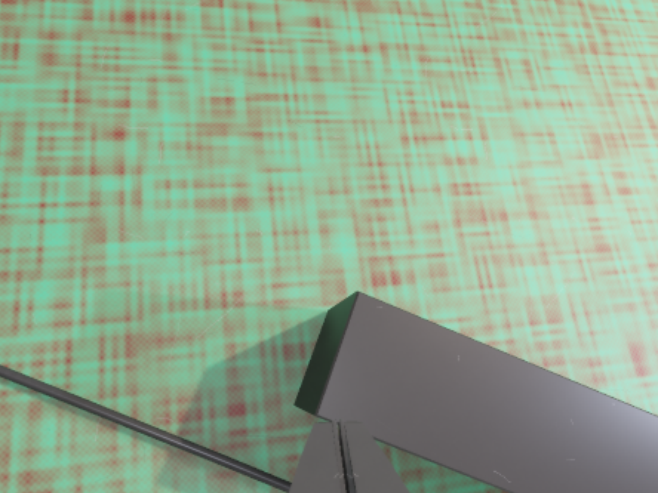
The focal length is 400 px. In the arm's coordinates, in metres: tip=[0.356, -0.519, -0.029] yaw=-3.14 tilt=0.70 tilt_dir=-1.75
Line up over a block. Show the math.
Block: at (489, 416)
Going straight down, the gripper lands at: (295, 408)
Gap right in the picture ≈ 0.056 m
Gap up in the picture ≈ -0.001 m
Picture right, in the arm's axes = (cos(yaw), sin(yaw)) = (cos(-3.14), sin(-3.14)) = (-1.000, -0.002)
Picture up, in the arm's axes = (-sin(yaw), cos(yaw)) = (0.002, -1.000)
Move = gap right × picture right + gap up × picture up = 0.056 × (-1.000, -0.002) + (-0.001) × (0.002, -1.000) = (-0.056, 0.001) m
Target = tip + move = (0.356, -0.519) + (-0.056, 0.001) = (0.300, -0.518) m
Distance to move = √((-0.056)² + 0.001²) = 0.056 m
Lined up already (within 0.02 m)? 0.056 ≥ 0.02, so no
